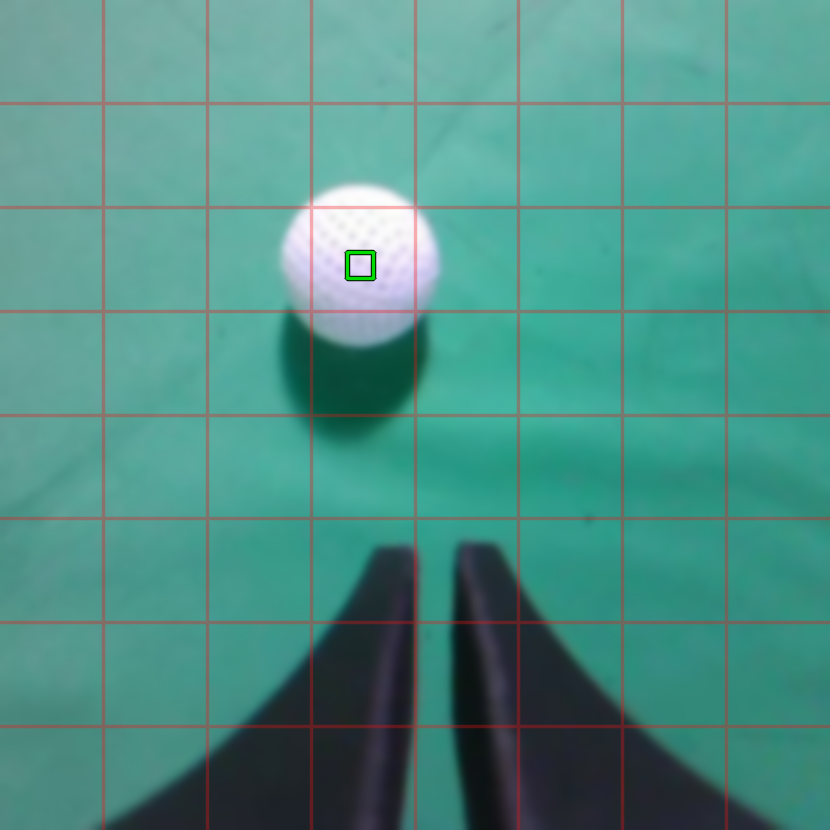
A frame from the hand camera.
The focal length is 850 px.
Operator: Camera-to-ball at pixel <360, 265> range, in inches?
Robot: approximately 7.5 inches
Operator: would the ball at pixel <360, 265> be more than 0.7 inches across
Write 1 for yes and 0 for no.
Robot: 1
